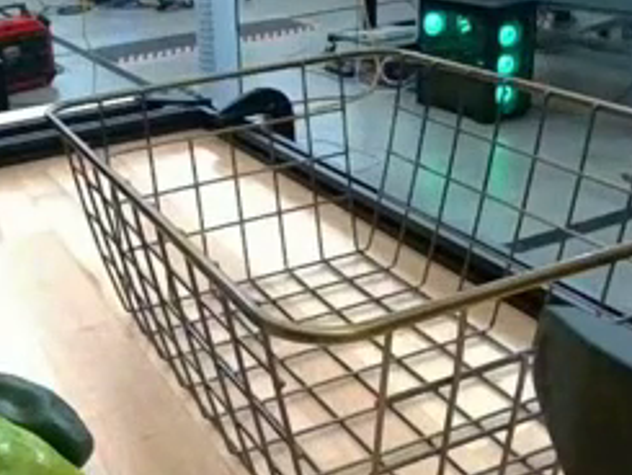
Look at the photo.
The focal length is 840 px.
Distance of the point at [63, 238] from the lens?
The z-distance from the camera to the point at [63, 238] is 568 millimeters.
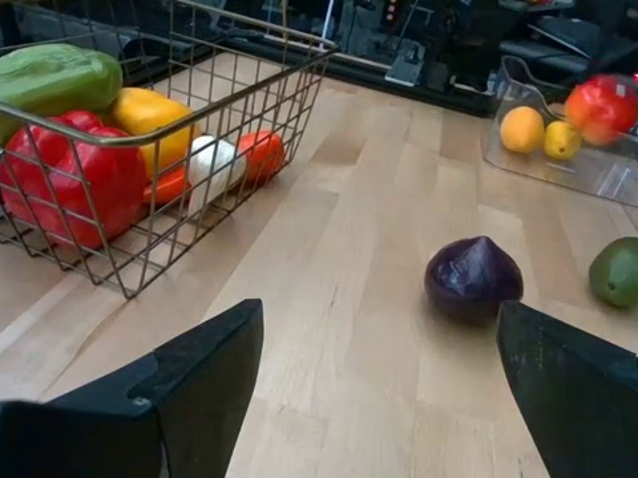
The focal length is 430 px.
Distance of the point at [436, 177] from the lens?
The z-distance from the camera to the point at [436, 177] is 512 millimeters.
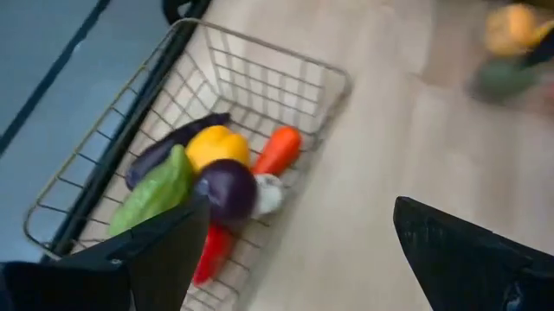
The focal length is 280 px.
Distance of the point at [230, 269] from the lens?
The z-distance from the camera to the point at [230, 269] is 348 millimeters.
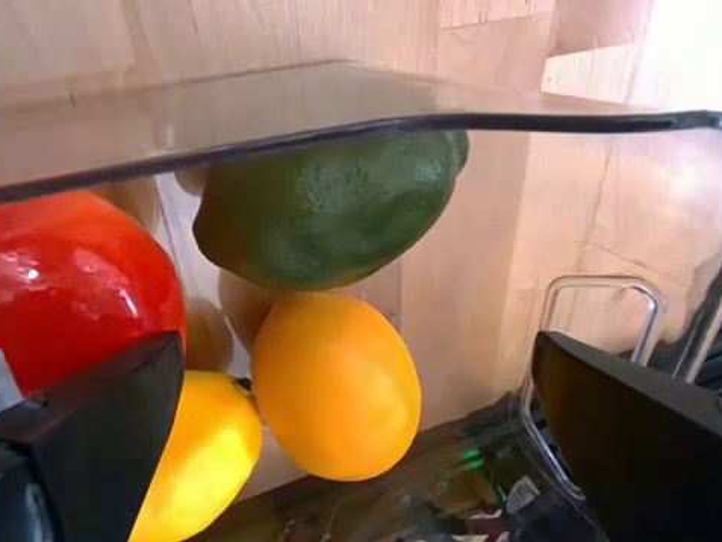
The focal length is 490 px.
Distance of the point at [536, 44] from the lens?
The z-distance from the camera to the point at [536, 44] is 185 millimeters.
